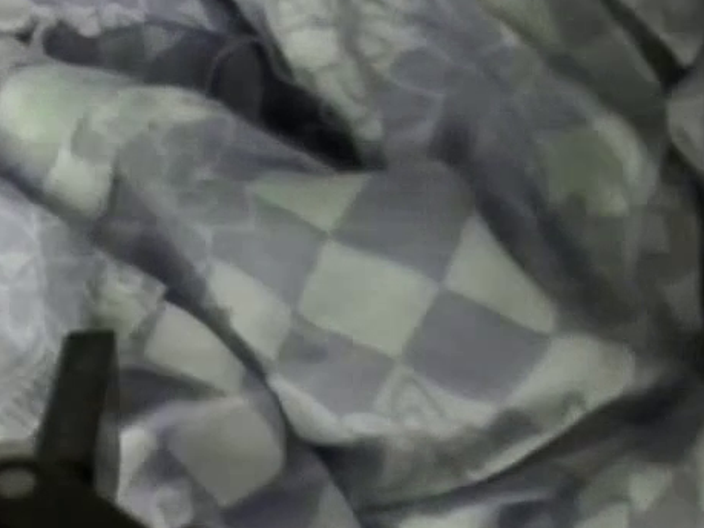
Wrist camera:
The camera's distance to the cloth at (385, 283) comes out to 15 centimetres.
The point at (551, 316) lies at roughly 15 centimetres from the camera.
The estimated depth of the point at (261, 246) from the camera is 15 centimetres.
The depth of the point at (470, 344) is 15 centimetres.
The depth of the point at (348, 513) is 15 centimetres.
